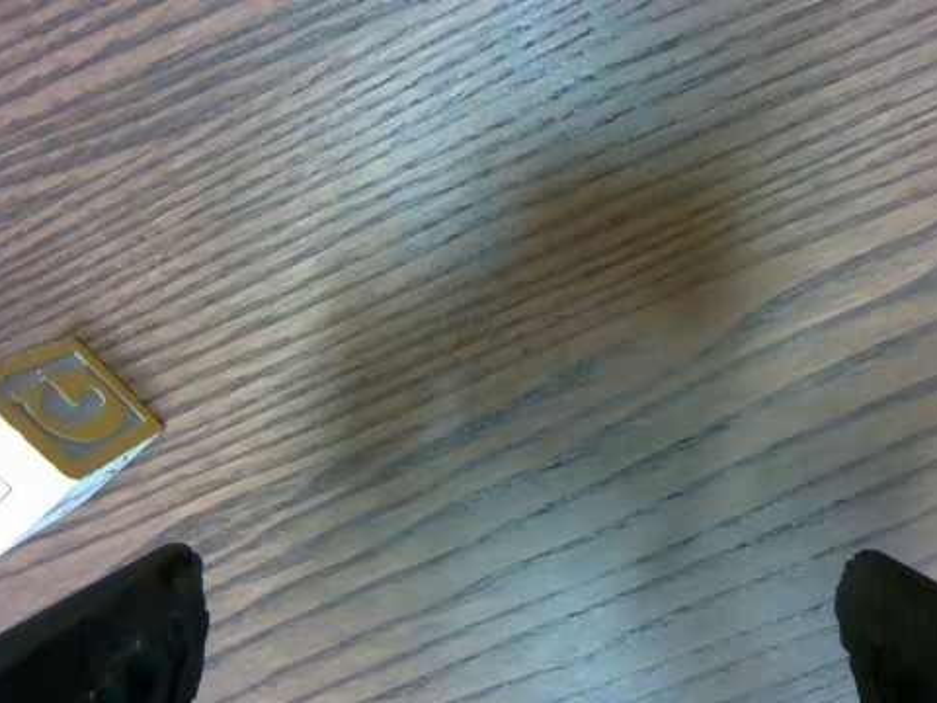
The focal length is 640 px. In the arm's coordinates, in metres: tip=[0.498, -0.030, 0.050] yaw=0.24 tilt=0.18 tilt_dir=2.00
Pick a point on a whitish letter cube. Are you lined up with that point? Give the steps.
Whitish letter cube: at (38, 426)
Where the gripper would land: (545, 440)
Offset right in the picture ≈ -0.099 m
Offset up in the picture ≈ 0.011 m
Picture right, in the arm's axes = (cos(yaw), sin(yaw)) = (cos(0.24), sin(0.24)) = (0.971, 0.238)
Picture up, in the arm's axes = (-sin(yaw), cos(yaw)) = (-0.238, 0.971)
Move = offset right · picture right + offset up · picture up = -0.099 · (0.971, 0.238) + 0.011 · (-0.238, 0.971) = (-0.099, -0.013) m
New position = tip + move = (0.498, -0.030) + (-0.099, -0.013) = (0.399, -0.043) m
Length of the move = √((-0.099)² + (-0.013)²) = 0.100 m
Lined up (within 0.02 m)? 0.100 ≥ 0.02, so no
